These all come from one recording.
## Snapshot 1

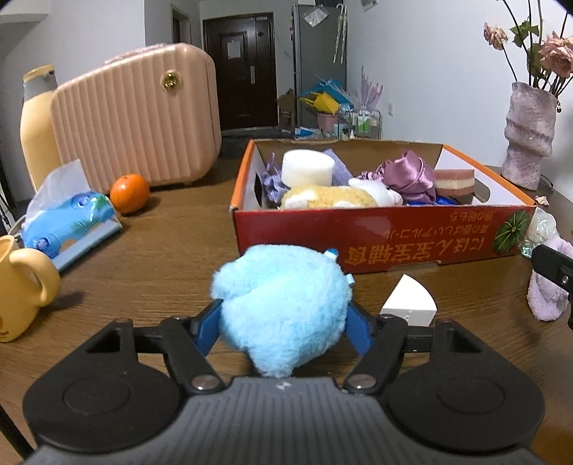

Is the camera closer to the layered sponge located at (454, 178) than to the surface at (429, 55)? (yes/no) Yes
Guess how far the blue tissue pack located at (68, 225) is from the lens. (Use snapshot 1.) 9.6 inches or so.
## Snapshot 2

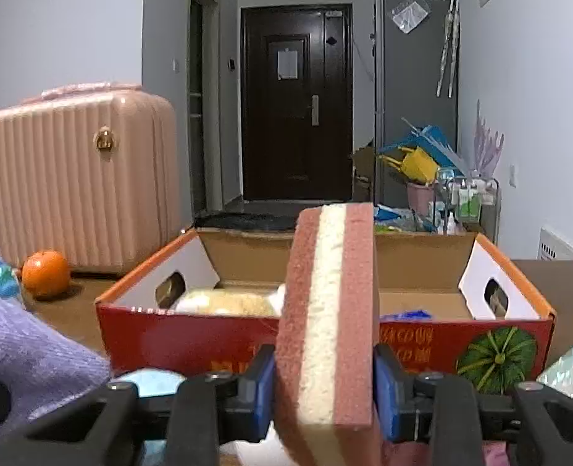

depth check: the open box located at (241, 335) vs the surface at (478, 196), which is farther The surface at (478, 196) is more distant.
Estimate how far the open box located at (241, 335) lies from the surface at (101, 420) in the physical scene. Best guess: 9.0 inches.
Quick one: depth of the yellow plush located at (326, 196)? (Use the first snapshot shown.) Around 9.8 inches.
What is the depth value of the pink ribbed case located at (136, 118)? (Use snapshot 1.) It's 13.4 inches away.
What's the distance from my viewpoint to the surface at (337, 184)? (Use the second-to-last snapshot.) I'd say 13.4 inches.
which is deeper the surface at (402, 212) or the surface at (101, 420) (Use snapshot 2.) I'd go with the surface at (402, 212).
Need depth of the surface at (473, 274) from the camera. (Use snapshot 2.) Depth: 18.4 inches.
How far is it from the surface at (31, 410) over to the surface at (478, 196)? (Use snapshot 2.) ~78.3 inches
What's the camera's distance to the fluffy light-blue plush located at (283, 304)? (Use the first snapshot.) About 5.2 inches from the camera.
